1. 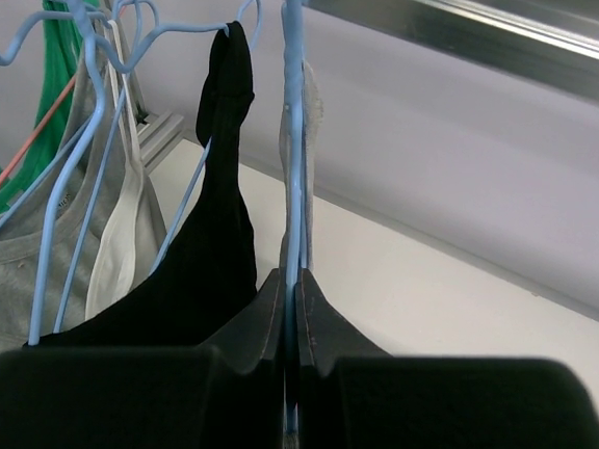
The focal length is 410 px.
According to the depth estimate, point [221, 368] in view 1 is 38 millimetres from the camera.
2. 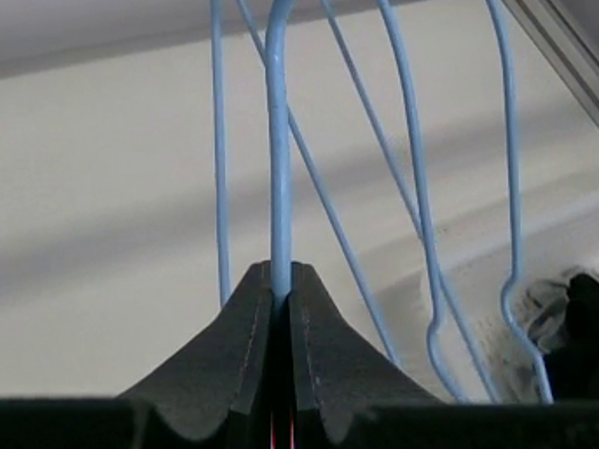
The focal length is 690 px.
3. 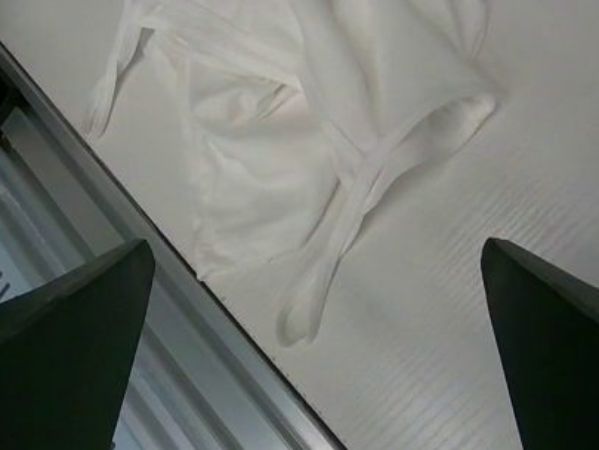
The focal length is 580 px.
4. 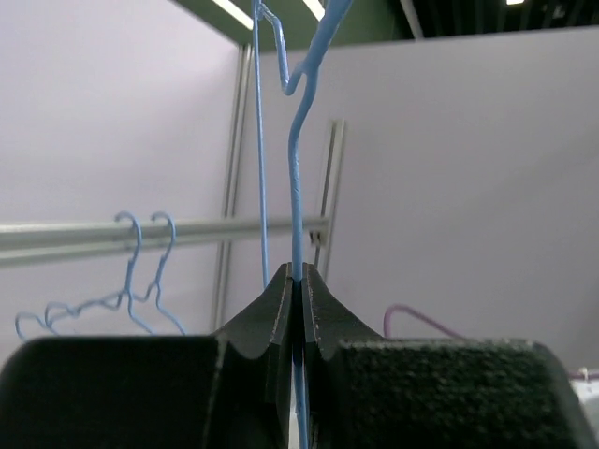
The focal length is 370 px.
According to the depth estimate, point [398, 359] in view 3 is 290 millimetres from the camera.
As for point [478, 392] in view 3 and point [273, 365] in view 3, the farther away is point [273, 365] in view 3.
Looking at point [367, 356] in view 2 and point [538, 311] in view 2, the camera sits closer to point [367, 356] in view 2.
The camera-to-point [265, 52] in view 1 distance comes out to 554 millimetres.
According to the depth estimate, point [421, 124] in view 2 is 750 millimetres from the camera.
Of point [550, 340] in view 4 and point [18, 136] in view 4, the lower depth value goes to point [18, 136] in view 4.
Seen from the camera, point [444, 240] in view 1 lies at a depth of 656 millimetres.
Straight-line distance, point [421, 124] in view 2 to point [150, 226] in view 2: 317 millimetres.
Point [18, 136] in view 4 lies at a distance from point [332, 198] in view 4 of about 584 millimetres.
